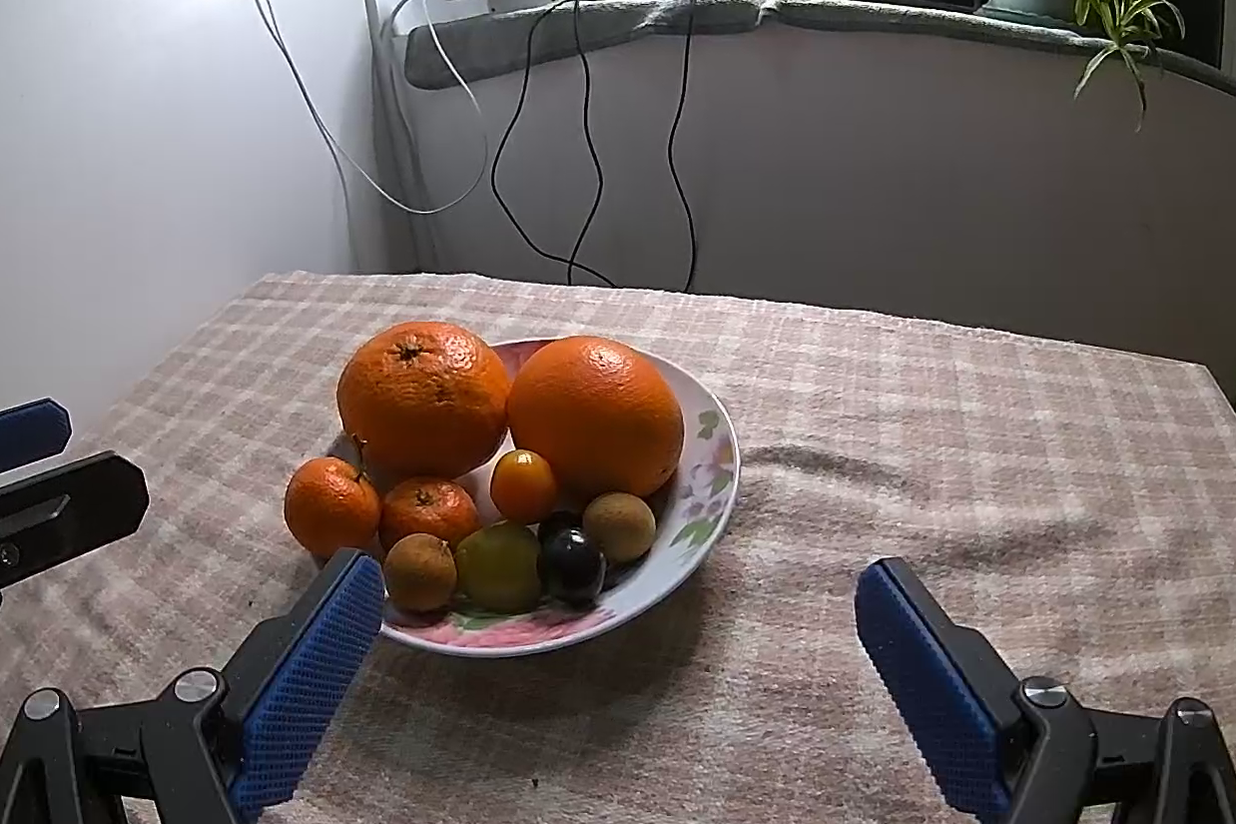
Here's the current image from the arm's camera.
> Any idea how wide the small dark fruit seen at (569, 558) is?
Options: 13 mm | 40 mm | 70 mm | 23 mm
23 mm
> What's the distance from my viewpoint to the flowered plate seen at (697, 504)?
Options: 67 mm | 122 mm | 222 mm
222 mm
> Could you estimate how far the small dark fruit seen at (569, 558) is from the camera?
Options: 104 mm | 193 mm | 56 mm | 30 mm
193 mm
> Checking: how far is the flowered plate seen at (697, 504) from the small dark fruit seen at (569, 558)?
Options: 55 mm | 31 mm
55 mm
